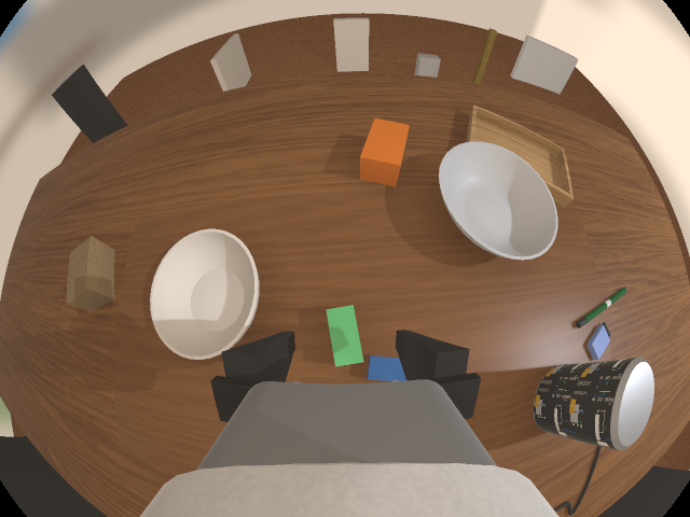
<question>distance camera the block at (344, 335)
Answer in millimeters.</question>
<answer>about 191 mm</answer>
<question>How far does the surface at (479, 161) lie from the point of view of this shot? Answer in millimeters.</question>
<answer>about 252 mm</answer>
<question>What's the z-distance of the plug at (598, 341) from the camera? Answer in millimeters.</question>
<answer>about 179 mm</answer>
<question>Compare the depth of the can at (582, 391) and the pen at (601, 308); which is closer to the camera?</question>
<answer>the can</answer>
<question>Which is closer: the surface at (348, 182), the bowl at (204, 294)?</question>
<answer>the bowl at (204, 294)</answer>
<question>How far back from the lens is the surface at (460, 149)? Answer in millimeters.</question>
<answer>about 238 mm</answer>
